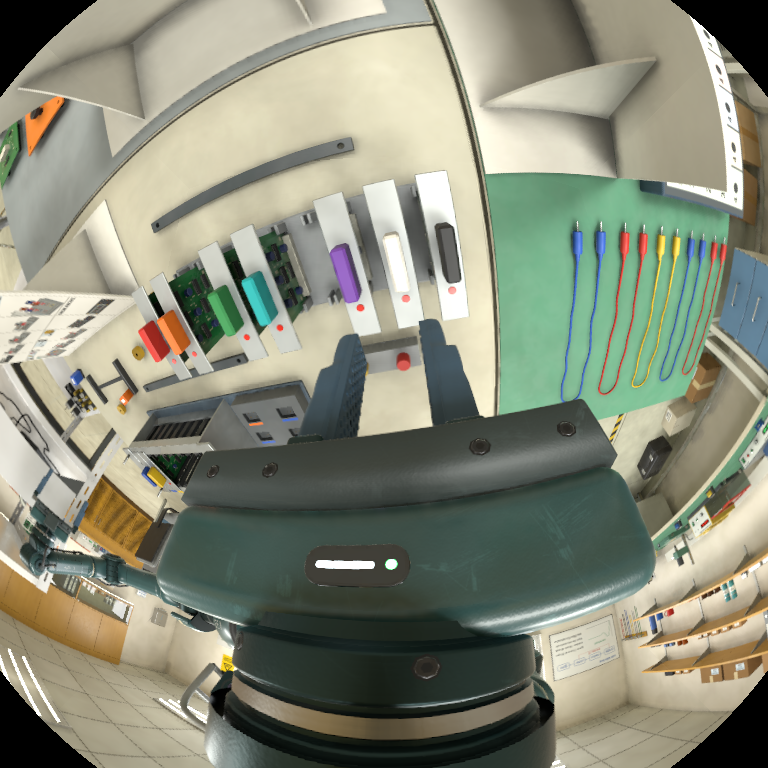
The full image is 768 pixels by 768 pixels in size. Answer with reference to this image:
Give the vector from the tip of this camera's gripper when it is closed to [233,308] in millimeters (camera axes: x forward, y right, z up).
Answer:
(86, -144, 48)

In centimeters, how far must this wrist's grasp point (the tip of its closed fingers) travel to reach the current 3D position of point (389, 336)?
24.0

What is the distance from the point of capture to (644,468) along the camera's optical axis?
1.793m

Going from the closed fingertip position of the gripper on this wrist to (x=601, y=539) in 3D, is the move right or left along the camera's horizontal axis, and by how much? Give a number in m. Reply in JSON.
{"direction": "right", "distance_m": 0.032}

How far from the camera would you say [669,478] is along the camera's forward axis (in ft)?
5.903

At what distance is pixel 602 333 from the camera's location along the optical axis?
35.9cm

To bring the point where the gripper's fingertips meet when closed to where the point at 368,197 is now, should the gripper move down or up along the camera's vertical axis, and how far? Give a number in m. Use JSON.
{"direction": "up", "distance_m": 0.118}

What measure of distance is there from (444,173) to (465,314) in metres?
0.122

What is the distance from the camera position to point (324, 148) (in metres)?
0.234

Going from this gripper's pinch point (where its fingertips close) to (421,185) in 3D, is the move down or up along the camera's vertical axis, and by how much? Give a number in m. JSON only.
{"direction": "up", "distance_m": 0.126}

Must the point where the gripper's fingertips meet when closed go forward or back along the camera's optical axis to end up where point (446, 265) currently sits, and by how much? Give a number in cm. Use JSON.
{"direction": "forward", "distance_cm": 4.5}

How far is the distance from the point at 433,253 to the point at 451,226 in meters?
0.035

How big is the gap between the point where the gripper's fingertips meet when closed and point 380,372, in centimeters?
27.4

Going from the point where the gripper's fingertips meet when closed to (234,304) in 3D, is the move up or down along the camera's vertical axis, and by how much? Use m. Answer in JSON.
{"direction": "up", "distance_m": 0.053}

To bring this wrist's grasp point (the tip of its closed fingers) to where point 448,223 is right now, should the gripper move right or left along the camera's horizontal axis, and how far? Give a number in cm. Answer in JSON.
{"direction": "right", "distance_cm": 4.3}

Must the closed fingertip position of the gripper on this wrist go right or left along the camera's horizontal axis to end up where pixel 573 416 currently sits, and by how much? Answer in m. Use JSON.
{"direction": "right", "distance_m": 0.040}

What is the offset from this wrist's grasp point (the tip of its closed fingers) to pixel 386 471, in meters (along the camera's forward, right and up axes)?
(-0.092, -0.004, -0.040)

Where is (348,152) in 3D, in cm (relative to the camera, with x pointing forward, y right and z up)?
(24.3, -3.9, 25.3)

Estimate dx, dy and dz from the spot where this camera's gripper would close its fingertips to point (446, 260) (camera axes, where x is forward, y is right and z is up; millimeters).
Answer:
(42, 41, 68)

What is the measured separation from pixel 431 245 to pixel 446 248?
25mm
